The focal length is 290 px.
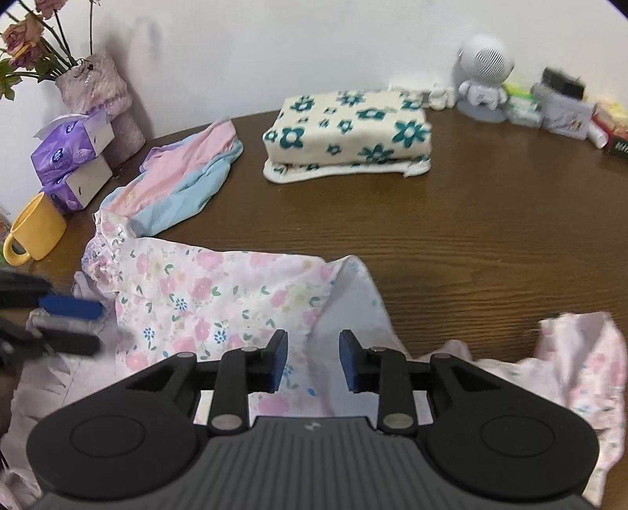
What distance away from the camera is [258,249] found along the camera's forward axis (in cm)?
24.7

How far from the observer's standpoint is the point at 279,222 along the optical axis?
263 mm

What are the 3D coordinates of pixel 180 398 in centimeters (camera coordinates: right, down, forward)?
(-3.5, 3.5, 6.6)

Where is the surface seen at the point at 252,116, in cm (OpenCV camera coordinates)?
(-10.7, -25.8, 45.4)

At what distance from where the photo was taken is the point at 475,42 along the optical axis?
27.2 cm

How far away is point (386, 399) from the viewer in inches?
2.53

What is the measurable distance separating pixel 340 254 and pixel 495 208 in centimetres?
15.4

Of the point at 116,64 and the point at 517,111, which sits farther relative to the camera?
the point at 116,64

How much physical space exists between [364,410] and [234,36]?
533 millimetres

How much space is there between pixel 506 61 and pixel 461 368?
429 mm

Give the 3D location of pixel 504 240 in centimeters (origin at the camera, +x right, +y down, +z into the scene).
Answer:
(15.9, -2.1, 20.8)

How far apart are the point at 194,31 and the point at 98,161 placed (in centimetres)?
28.4

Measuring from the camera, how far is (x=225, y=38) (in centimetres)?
36.6

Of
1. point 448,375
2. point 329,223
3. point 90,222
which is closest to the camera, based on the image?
point 448,375

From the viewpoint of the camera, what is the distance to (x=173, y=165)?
13.37 inches

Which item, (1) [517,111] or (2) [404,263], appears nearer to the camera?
(2) [404,263]

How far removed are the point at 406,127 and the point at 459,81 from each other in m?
0.26

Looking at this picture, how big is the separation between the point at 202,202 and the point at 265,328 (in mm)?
181

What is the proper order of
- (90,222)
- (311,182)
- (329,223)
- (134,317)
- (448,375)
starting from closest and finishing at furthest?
(448,375)
(134,317)
(329,223)
(311,182)
(90,222)

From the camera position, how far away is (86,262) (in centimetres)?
25.2

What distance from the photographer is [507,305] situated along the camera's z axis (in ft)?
0.57

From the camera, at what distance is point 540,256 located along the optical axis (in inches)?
7.48

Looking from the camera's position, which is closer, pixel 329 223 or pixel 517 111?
pixel 329 223
